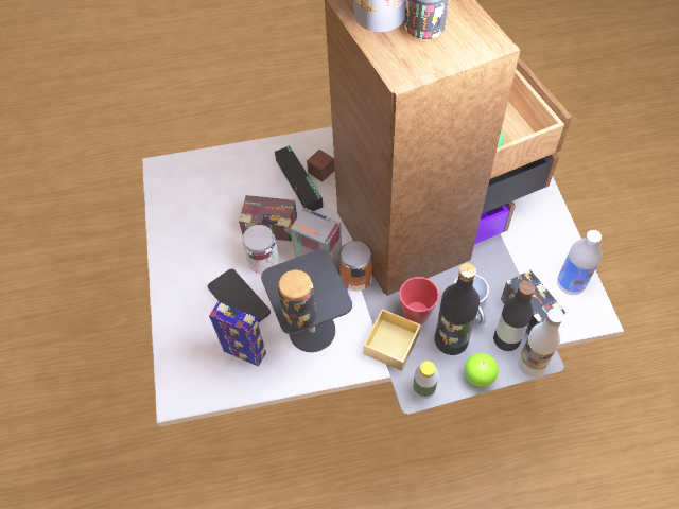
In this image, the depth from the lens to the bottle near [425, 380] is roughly 1.42 m.
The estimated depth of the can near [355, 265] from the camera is 1.55 m.
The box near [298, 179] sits 1.77 m from the camera.
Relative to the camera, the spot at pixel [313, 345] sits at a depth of 1.56 m.
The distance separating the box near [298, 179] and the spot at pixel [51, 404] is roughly 1.23 m.
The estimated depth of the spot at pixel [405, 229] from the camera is 1.42 m.
